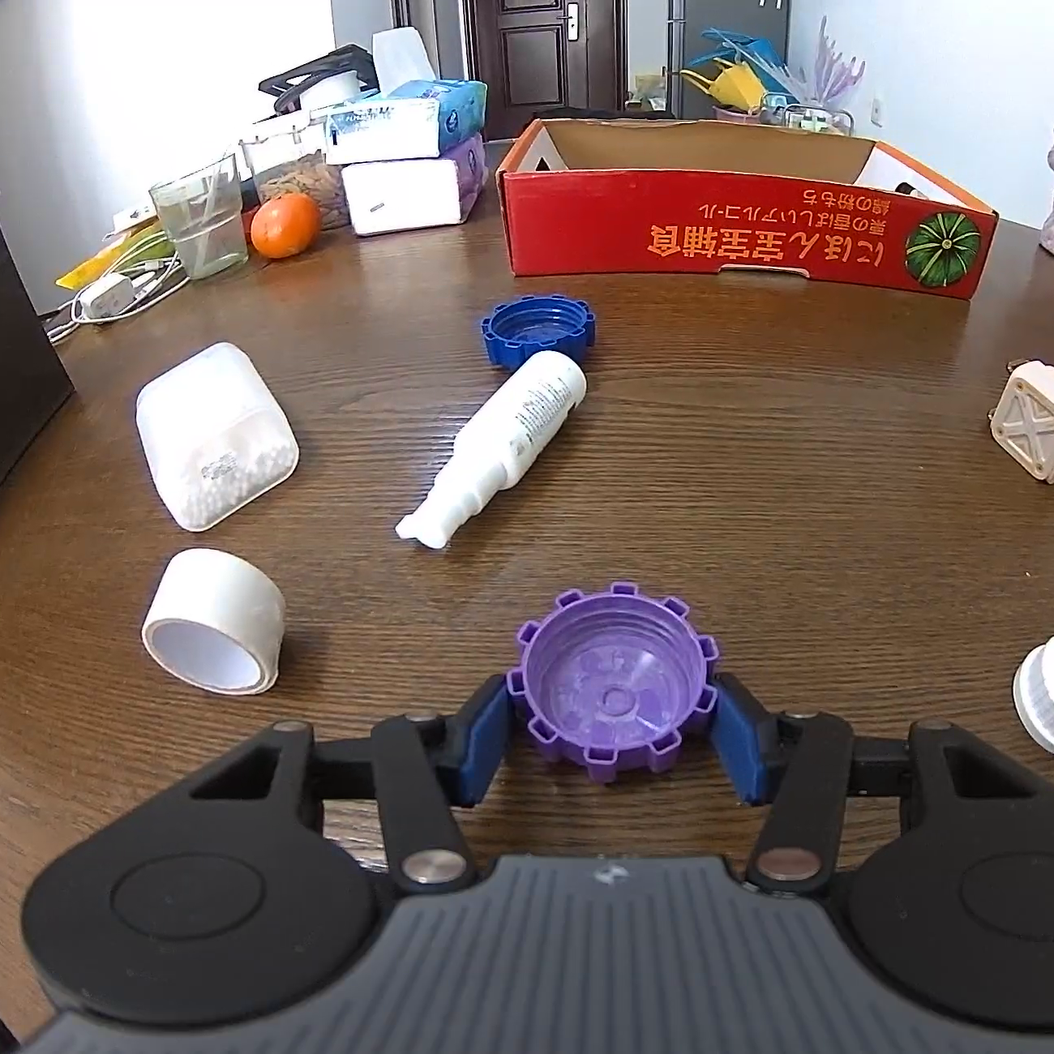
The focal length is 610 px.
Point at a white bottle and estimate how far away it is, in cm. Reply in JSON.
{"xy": [520, 418], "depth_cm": 21.6}
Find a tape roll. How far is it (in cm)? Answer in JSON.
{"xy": [213, 623], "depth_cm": 14.1}
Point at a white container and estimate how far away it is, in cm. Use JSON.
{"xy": [218, 440], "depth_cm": 20.8}
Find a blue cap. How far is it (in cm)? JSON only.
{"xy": [529, 323], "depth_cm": 29.4}
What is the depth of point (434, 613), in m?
0.192
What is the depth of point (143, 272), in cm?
46.0
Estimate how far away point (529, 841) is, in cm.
14.3
